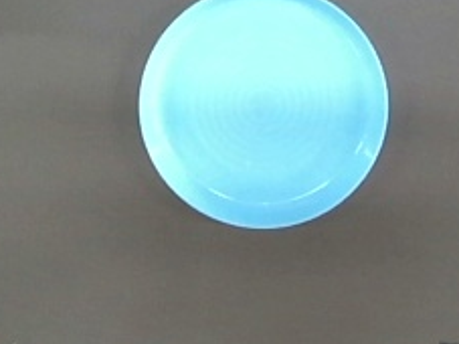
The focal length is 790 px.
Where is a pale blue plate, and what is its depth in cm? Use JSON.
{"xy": [265, 90], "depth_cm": 59.8}
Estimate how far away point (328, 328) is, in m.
0.628
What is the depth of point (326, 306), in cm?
62.5
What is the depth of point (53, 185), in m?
0.610
